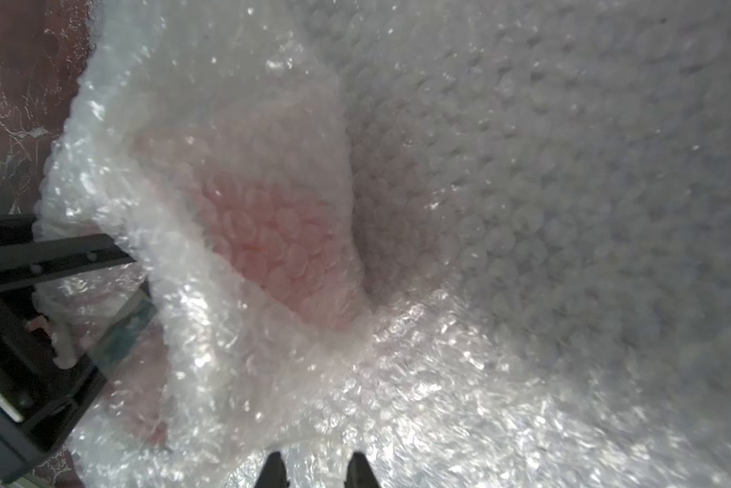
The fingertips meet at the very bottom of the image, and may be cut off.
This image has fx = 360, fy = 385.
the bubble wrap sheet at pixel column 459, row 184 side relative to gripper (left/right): right
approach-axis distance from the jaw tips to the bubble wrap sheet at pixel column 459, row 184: 0.08 metres
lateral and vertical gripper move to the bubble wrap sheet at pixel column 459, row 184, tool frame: 0.06 metres to the right, 0.05 metres up
